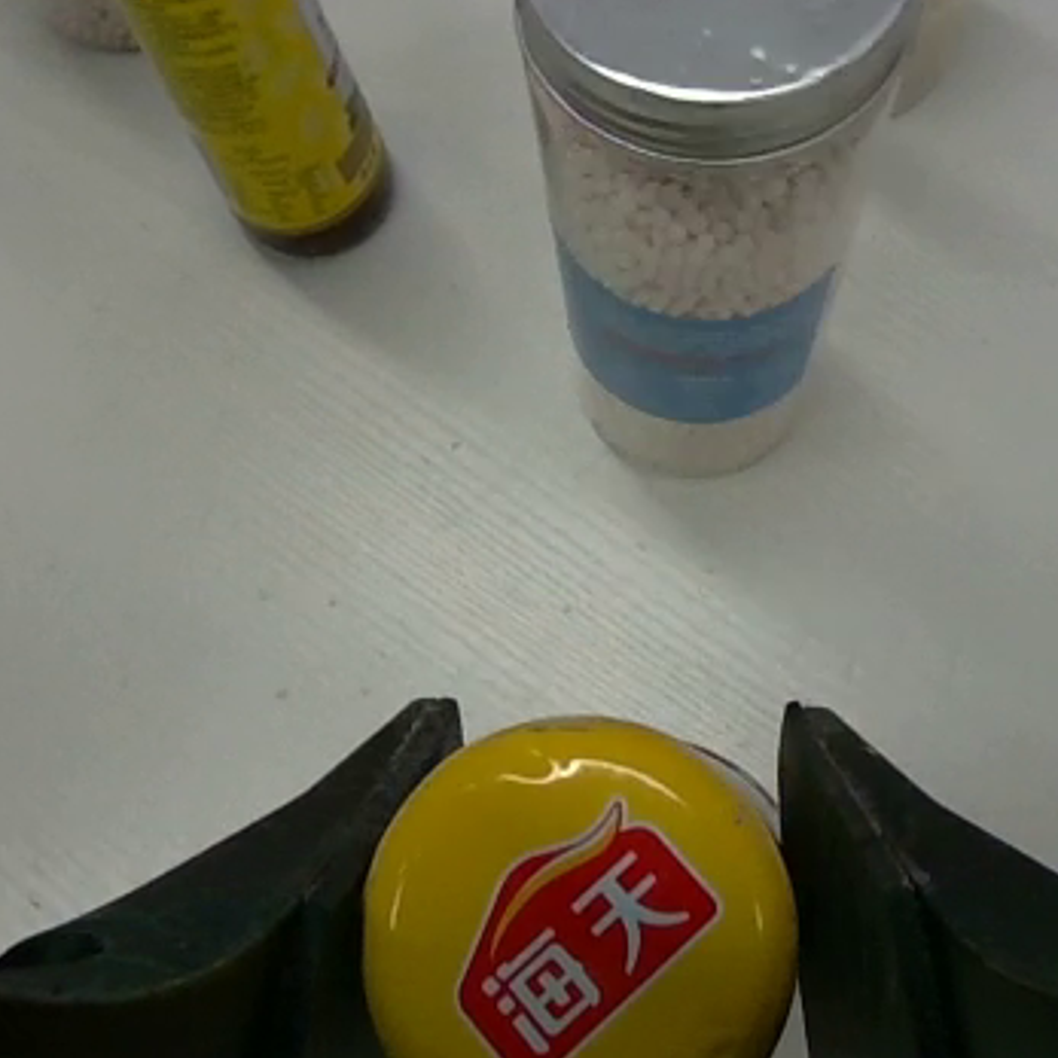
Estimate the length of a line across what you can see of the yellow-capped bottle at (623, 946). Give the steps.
Real size ~ 3.4 cm
Edges: (364, 946), (794, 946)
Apparent size = 794 - 364 = 430 px
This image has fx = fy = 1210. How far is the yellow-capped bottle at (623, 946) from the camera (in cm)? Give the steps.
Depth = focal length * real size / apparent size = 1210 * 3.4 / 430 = 9.6 cm
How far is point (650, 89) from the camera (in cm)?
15.7
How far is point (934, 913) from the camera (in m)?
0.080
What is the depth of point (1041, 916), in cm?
8.0
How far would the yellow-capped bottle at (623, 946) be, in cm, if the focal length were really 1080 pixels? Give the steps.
Depth = focal length * real size / apparent size = 1080 * 3.4 / 430 = 8.5 cm
